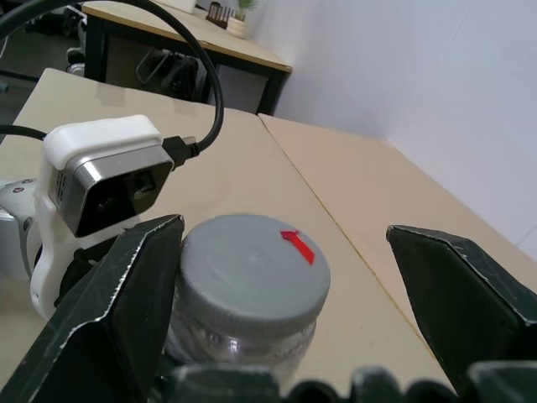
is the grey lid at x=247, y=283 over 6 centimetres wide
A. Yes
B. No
B. No
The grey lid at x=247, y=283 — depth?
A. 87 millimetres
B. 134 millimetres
A. 87 millimetres
